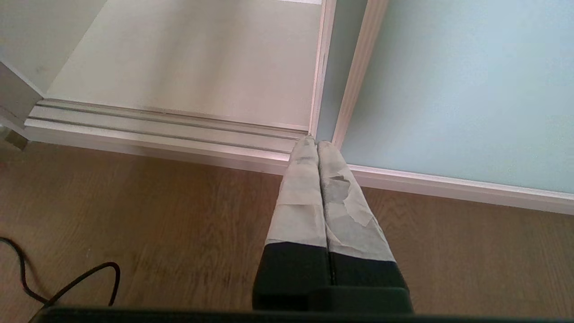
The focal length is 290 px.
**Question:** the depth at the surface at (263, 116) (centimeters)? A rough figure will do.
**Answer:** 73 cm

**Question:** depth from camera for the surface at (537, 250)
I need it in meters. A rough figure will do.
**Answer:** 0.67 m

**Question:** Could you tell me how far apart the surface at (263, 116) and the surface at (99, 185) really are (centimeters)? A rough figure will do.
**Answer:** 45 cm

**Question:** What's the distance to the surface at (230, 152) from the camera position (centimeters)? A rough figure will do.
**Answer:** 69 cm

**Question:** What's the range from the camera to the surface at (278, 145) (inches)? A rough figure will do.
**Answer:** 27 in

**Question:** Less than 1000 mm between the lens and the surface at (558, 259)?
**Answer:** Yes

